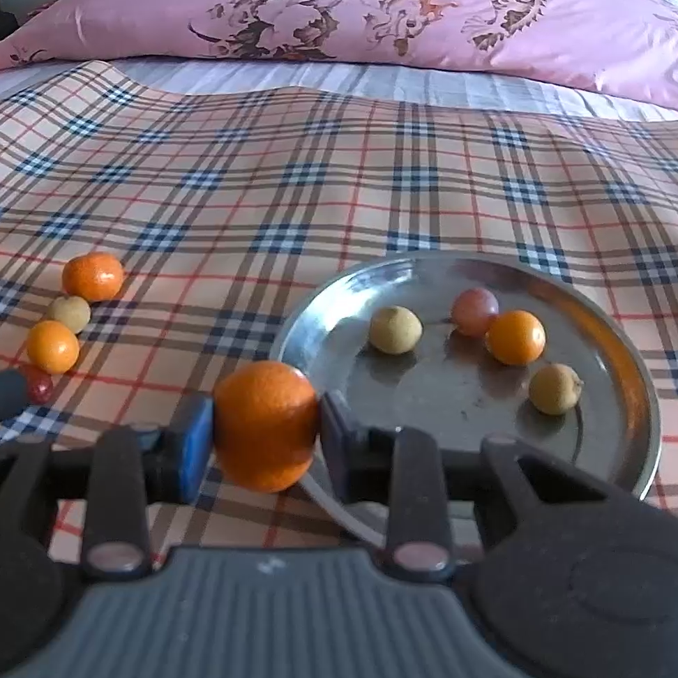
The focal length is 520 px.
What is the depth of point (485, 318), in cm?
29.0
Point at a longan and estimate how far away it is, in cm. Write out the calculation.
Pixel: (395, 328)
Endpoints: (369, 327), (422, 334)
Size in pixels = sqrt((422 - 369)**2 + (334 - 327)**2) = 53 px
Physical size ~ 3.1 cm
Depth = focal length * physical size / size in pixels = 520 * 3.1 / 53 = 30.4 cm
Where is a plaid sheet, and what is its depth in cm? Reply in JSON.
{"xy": [342, 183], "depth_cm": 44.5}
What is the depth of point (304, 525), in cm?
21.9
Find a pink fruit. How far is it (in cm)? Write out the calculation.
Pixel: (474, 310)
Endpoints: (459, 334), (487, 289)
Size in pixels = sqrt((487 - 459)**2 + (334 - 289)**2) = 53 px
Physical size ~ 3.2 cm
Depth = focal length * physical size / size in pixels = 520 * 3.2 / 53 = 31.4 cm
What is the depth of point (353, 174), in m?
0.458
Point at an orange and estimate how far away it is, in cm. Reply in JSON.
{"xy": [265, 425], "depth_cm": 13.3}
